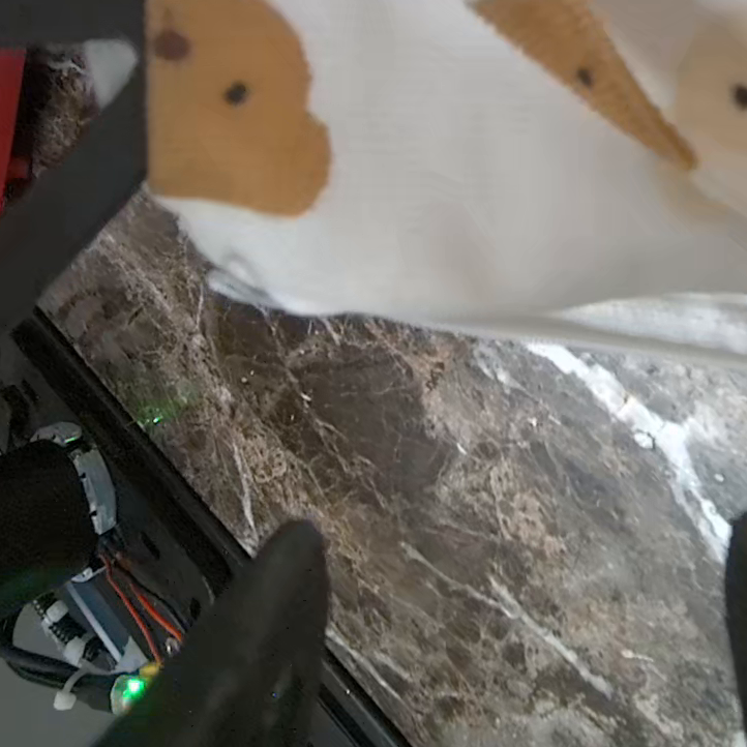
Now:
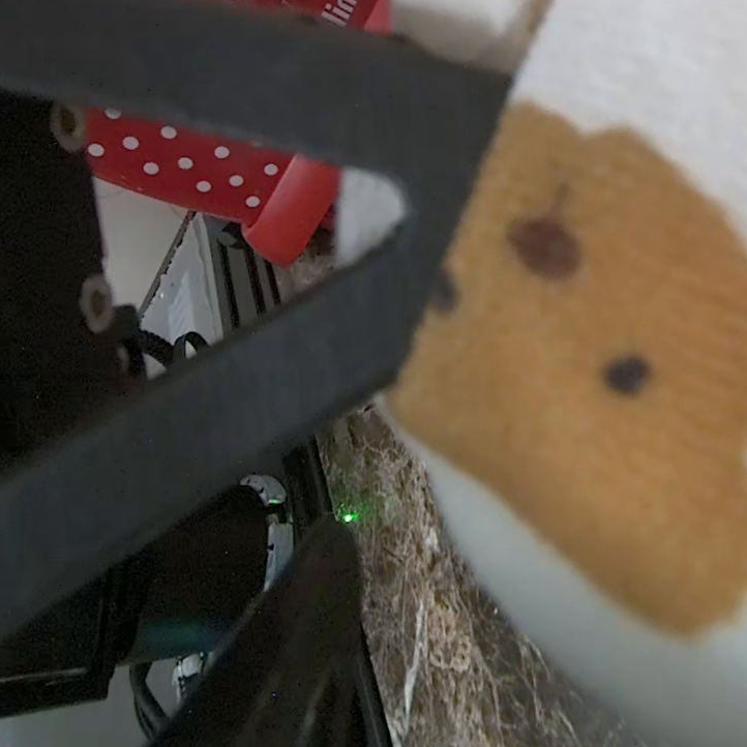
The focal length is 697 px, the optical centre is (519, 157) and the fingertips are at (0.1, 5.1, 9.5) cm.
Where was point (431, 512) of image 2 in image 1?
[217, 374]
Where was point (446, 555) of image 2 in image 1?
[240, 396]
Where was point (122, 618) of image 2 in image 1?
out of view
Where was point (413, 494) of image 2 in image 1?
[195, 368]
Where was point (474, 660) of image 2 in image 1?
[289, 461]
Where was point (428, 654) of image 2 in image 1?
[253, 478]
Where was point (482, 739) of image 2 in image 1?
[313, 508]
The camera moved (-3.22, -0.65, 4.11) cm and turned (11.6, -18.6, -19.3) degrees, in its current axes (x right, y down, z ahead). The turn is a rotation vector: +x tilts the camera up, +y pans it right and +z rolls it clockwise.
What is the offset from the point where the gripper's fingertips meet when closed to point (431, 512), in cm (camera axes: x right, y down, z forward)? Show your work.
Same point in image 1: (217, 374)
Lens distortion: small, but non-square pixels can throw off triangulation
Depth ≈ 26.7 cm
Right of the camera ≈ -3.4 cm
Down from the camera ≈ 12.7 cm
Offset = (right, down, depth) - fingertips = (-3.4, 12.7, 26.7) - (0.1, 5.1, 9.5) = (-3.5, 7.6, 17.2) cm
If I closed now, would that point be between the fingertips? no
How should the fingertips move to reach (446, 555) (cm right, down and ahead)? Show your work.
Same point in image 1: (240, 396)
Lens distortion: small, but non-square pixels can throw off triangulation
Depth ≈ 25.5 cm
Right of the camera ≈ -2.7 cm
Down from the camera ≈ 13.6 cm
Offset = (right, down, depth) - fingertips = (-2.7, 13.6, 25.5) - (0.1, 5.1, 9.5) = (-2.8, 8.5, 16.0) cm
If I closed now, would that point be between the fingertips? no
